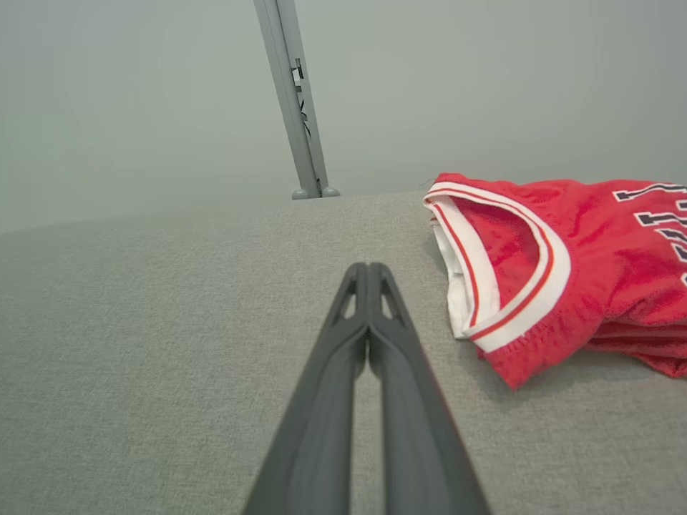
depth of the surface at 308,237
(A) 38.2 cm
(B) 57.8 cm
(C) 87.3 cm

A

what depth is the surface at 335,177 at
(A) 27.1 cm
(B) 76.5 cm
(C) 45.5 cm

B

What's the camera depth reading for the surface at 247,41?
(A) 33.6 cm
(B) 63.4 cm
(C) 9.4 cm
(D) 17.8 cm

B

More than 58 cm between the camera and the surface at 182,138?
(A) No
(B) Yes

B

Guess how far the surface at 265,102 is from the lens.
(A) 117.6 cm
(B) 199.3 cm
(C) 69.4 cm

C

